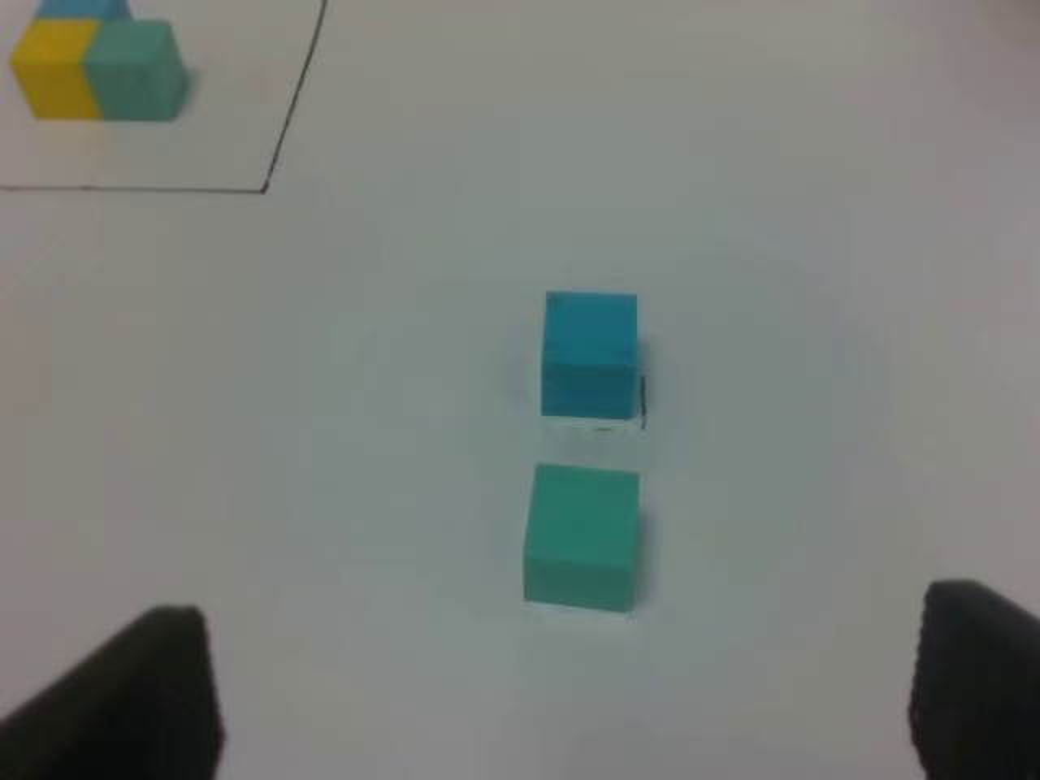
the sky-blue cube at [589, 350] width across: 40 mm
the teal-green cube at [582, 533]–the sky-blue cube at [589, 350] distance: 86 mm
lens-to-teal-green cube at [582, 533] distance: 367 mm
